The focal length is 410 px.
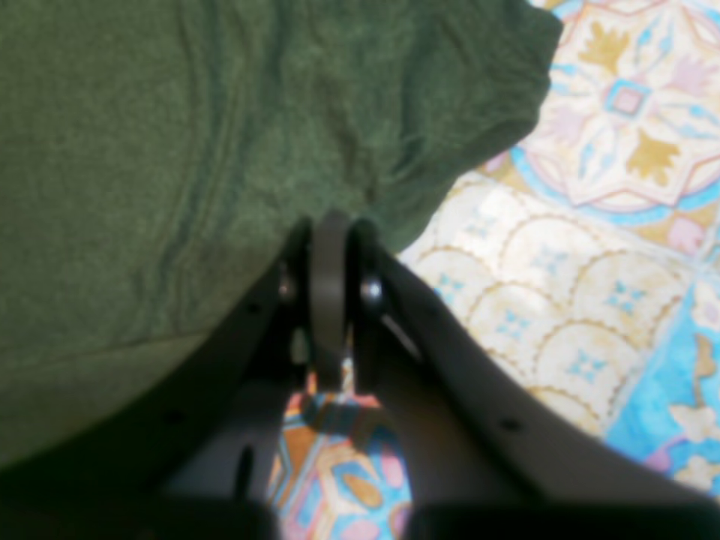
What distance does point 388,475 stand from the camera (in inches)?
6.57

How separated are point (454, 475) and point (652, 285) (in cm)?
12.7

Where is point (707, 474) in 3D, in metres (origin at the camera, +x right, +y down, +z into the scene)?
(0.119, 0.070, 0.146)

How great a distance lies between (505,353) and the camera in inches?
6.32

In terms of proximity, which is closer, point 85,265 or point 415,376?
point 415,376

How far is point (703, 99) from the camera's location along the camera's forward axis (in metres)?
0.152

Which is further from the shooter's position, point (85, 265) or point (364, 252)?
point (85, 265)

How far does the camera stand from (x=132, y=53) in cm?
20.2

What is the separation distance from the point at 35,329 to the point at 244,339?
0.199 m

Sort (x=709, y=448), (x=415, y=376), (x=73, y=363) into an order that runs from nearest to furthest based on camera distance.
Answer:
(x=415, y=376)
(x=709, y=448)
(x=73, y=363)

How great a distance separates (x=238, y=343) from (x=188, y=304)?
128 millimetres

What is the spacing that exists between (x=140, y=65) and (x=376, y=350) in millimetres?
199

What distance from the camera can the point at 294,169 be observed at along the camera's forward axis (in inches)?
7.11

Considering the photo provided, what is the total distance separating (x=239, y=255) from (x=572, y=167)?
141 millimetres

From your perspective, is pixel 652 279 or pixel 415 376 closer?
pixel 415 376

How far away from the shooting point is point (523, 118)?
0.163 metres

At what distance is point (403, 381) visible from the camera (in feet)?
0.268

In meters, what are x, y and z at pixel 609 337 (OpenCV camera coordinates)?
(0.090, 0.024, 0.154)

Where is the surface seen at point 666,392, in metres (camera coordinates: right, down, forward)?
(0.108, 0.043, 0.150)

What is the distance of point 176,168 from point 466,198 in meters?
0.134

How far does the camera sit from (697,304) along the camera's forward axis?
0.149 m

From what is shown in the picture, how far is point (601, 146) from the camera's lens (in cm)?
15.8

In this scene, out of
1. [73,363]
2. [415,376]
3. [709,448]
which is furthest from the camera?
[73,363]
